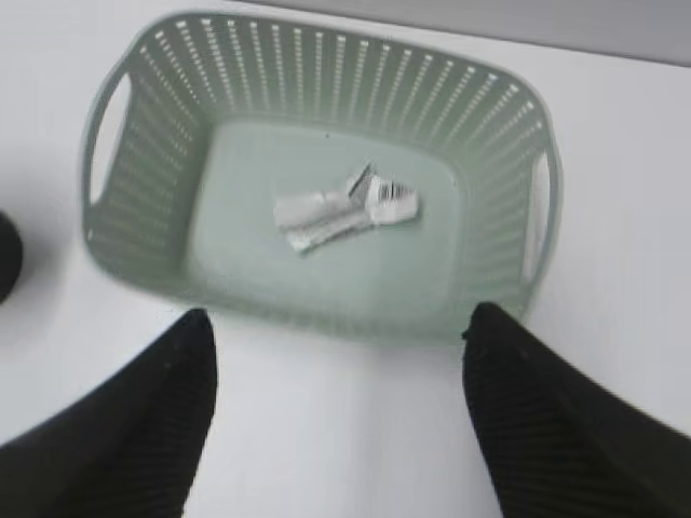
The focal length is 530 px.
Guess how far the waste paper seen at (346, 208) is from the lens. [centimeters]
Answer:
I'd say 31.3 centimeters.
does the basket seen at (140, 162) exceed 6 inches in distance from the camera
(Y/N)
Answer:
Y
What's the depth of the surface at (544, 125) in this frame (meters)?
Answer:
The surface at (544, 125) sits about 0.246 meters away.
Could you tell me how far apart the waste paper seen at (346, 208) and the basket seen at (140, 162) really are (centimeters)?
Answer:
11.4 centimeters
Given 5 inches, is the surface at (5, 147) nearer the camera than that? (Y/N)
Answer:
N
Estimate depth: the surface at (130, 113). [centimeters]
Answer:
About 25.3 centimeters from the camera.
